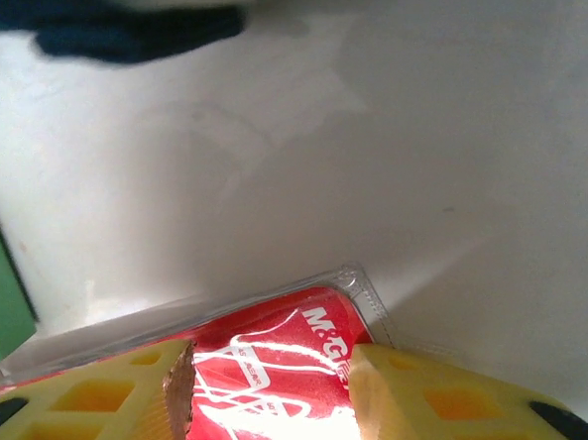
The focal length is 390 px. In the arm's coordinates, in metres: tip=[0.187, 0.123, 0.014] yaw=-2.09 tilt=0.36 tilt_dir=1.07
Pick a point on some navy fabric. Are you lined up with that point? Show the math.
Navy fabric: at (75, 24)
Where the gripper would land: (275, 357)
Error right in the picture ≈ -0.043 m
Error up in the picture ≈ 0.072 m
Picture right, in the arm's axes = (cos(yaw), sin(yaw)) = (cos(-2.09), sin(-2.09)) = (-0.496, -0.868)
Picture up, in the arm's axes = (-sin(yaw), cos(yaw)) = (0.868, -0.496)
Move = error right × picture right + error up × picture up = -0.043 × (-0.496, -0.868) + 0.072 × (0.868, -0.496) = (0.084, 0.002) m
New position = tip + move = (0.187, 0.123) + (0.084, 0.002) = (0.271, 0.125) m
Length of the move = √(0.084² + 0.002²) = 0.084 m
Lined up (within 0.02 m)? 0.084 ≥ 0.02, so no
